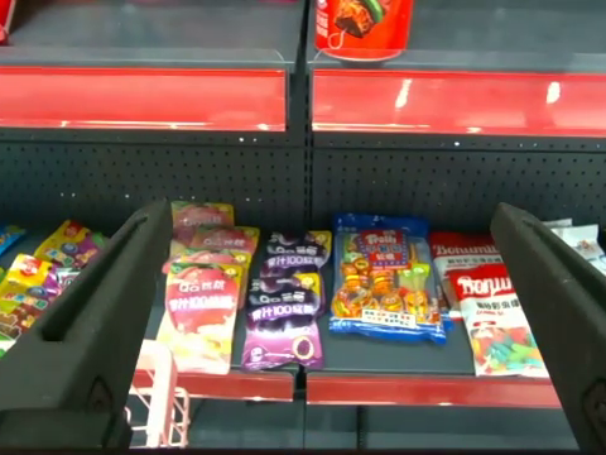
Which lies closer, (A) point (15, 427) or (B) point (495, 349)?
(A) point (15, 427)

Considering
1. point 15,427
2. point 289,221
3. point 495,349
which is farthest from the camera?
point 289,221

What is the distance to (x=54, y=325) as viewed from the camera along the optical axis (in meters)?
0.081

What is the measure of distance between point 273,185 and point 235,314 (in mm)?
221

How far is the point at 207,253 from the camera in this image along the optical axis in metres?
0.653

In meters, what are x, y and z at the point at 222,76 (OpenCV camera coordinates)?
(-0.051, -0.097, 0.266)

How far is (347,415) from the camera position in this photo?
0.836m

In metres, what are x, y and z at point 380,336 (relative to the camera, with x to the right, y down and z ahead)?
(0.109, 0.153, 0.565)

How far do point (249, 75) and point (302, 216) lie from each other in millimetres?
460

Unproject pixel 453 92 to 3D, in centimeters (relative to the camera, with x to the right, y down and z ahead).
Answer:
(9.7, -8.6, 26.2)

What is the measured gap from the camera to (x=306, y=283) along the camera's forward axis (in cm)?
63.0

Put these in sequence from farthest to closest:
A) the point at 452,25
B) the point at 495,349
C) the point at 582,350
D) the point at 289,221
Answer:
the point at 289,221
the point at 495,349
the point at 452,25
the point at 582,350

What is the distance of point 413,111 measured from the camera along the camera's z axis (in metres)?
0.267

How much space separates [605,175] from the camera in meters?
0.665

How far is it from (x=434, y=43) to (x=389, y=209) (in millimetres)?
421

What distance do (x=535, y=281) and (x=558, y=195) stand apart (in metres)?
0.697

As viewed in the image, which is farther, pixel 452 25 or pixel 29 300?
pixel 29 300

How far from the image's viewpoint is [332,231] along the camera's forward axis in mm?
713

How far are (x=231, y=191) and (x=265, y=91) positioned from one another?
0.433 meters

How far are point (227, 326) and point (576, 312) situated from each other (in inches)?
20.67

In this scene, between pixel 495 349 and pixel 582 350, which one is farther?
pixel 495 349

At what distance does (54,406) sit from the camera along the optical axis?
2.54 inches

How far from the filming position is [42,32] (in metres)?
0.326
